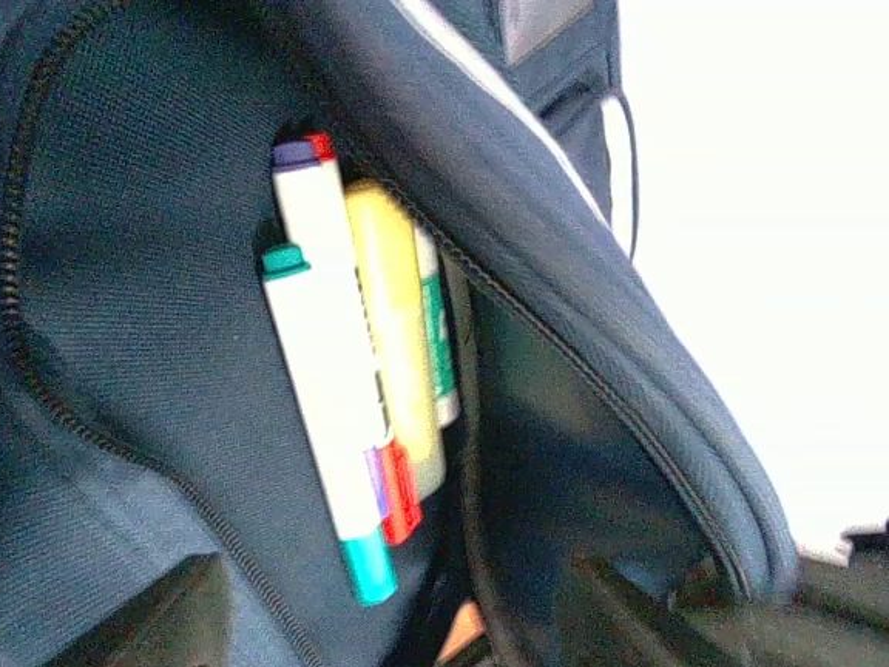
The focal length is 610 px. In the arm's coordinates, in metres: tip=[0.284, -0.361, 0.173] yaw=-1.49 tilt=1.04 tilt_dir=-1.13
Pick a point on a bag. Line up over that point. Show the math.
Bag: pixel (102, 423)
Spot straight below the gripper: (139, 513)
Offset right in the picture: about -0.007 m
Offset up in the picture: about 0.021 m
Picture right, in the arm's axes = (cos(yaw), sin(yaw)) = (cos(-1.49), sin(-1.49)) = (0.081, -0.997)
Picture up, in the arm's axes = (-sin(yaw), cos(yaw)) = (0.997, 0.081)
Move = offset right * picture right + offset up * picture up = -0.007 * (0.081, -0.997) + 0.021 * (0.997, 0.081) = (0.020, 0.009) m
Target = tip + move = (0.284, -0.361) + (0.020, 0.009) = (0.304, -0.352) m
Length of the move = sqrt(0.020^2 + 0.009^2) = 0.022 m
Lined up to begin with (within 0.02 m)? 0.022 >= 0.02, so no
